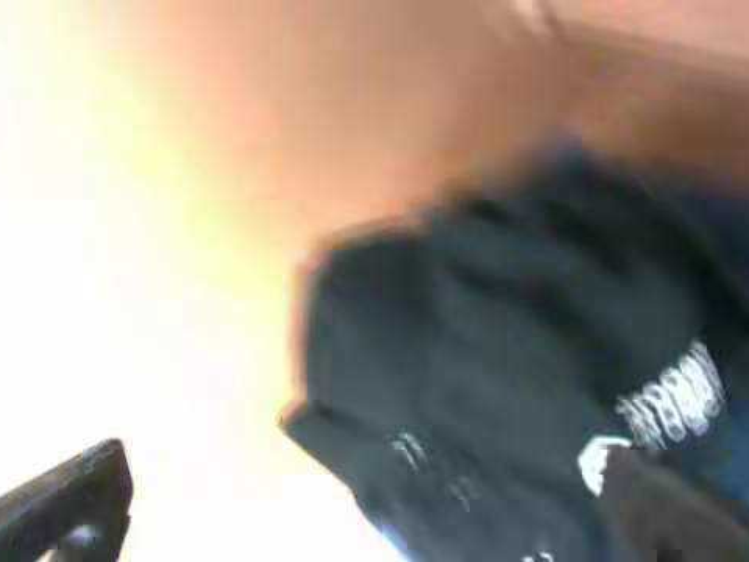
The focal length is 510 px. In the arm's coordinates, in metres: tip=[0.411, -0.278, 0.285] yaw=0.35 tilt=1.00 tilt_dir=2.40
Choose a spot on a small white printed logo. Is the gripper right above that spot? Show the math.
Small white printed logo: at (671, 397)
Spot straight below the gripper: (654, 491)
Offset right in the image ≈ 0.035 m
Offset up in the image ≈ 0.033 m
Image right, in the arm's axes = (cos(yaw), sin(yaw)) = (cos(0.35), sin(0.35)) = (0.939, 0.343)
Image up, in the arm's axes = (-sin(yaw), cos(yaw)) = (-0.343, 0.939)
Move = offset right × image right + offset up × image up = 0.035 × (0.939, 0.343) + 0.033 × (-0.343, 0.939) = (0.022, 0.043) m
Target = tip + move = (0.411, -0.278) + (0.022, 0.043) = (0.433, -0.235) m
Distance to move = √(0.022² + 0.043²) = 0.048 m
Lined up (within 0.02 m)? 0.048 ≥ 0.02, so no
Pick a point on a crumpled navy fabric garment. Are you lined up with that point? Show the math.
Crumpled navy fabric garment: at (509, 359)
Spot straight below the gripper: (654, 491)
Offset right in the image ≈ -0.024 m
Offset up in the image ≈ 0.053 m
Image right, in the arm's axes = (cos(yaw), sin(yaw)) = (cos(0.35), sin(0.35)) = (0.939, 0.343)
Image up, in the arm's axes = (-sin(yaw), cos(yaw)) = (-0.343, 0.939)
Move = offset right × image right + offset up × image up = -0.024 × (0.939, 0.343) + 0.053 × (-0.343, 0.939) = (-0.041, 0.042) m
Target = tip + move = (0.411, -0.278) + (-0.041, 0.042) = (0.370, -0.236) m
Distance to move = √((-0.041)² + 0.042²) = 0.059 m
Lined up (within 0.02 m)? 0.059 ≥ 0.02, so no
